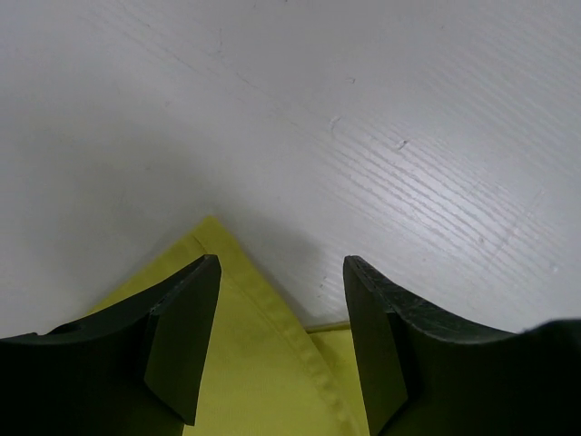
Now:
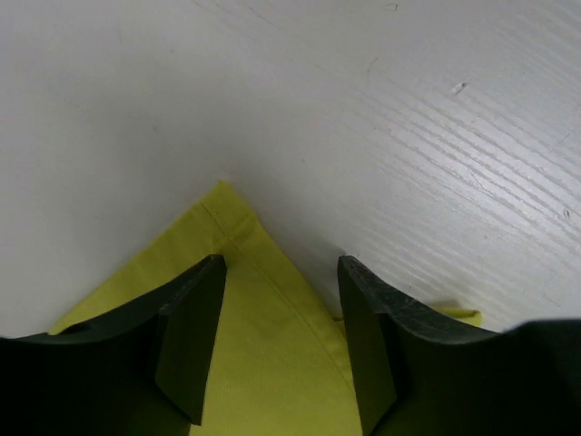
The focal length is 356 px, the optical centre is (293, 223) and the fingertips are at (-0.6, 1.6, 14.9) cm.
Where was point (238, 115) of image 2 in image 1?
[225, 159]
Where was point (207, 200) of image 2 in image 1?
[197, 231]
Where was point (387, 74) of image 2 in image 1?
[347, 131]
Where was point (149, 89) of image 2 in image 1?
[144, 134]
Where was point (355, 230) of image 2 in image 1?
[323, 256]
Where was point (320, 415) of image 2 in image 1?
[295, 418]
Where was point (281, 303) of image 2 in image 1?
[261, 321]
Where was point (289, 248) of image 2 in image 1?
[268, 273]
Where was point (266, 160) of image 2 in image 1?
[248, 198]
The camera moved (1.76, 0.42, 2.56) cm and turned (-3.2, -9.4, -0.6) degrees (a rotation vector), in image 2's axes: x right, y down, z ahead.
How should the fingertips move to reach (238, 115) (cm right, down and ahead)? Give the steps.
Match in image 1: (225, 159)
Lens distortion: small
With the camera's turn undone = (225, 159) rotated by (3.2, 9.4, 0.6) degrees = (285, 139)
Shift in x = 285 − 238 = 47 px
Pixels from centre = 285 − 293 = -8 px
Depth = (focal length × move right − pixels from centre × move ahead) ÷ shift = (356 × 1.76 − (-8) × 2.56) ÷ 47 = (626.56 − (-20.48)) ÷ 47 = 647.04 ÷ 47 = 13.8 cm
Right of the camera = (x − centre x) × depth ÷ focal length = (238 − 293) × 13.8 ÷ 356 = -2.1 cm
Down from the camera = (y − centre y) × depth ÷ focal length = (115 − 223) × 13.8 ÷ 356 = -4.2 cm
Offset = (right, down, depth) − fingertips = (-2.1, -4.2, 13.8) − (-0.6, 1.6, 14.9) = (-1.5, -5.8, -1.1) cm
Would the fingertips close on that exact spot? no
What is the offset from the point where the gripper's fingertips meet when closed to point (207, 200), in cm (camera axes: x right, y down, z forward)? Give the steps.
Match in image 1: (197, 231)
Lens distortion: small
With the camera's turn undone = (197, 231) rotated by (3.2, 9.4, 0.6) degrees = (258, 210)
Shift in x = 258 − 207 = 51 px
Pixels from centre = 258 − 293 = -35 px
Depth = (focal length × move right − pixels from centre × move ahead) ÷ shift = (356 × 1.76 − (-35) × 2.56) ÷ 51 = (626.56 − (-89.6)) ÷ 51 = 716.16 ÷ 51 = 14.0 cm
Right of the camera = (x − centre x) × depth ÷ focal length = (207 − 293) × 14.0 ÷ 356 = -3.4 cm
Down from the camera = (y − centre y) × depth ÷ focal length = (200 − 223) × 14.0 ÷ 356 = -0.9 cm
Offset = (right, down, depth) − fingertips = (-3.4, -0.9, 14.0) − (-0.6, 1.6, 14.9) = (-2.8, -2.5, -0.9) cm
Would the fingertips close on that exact spot? no
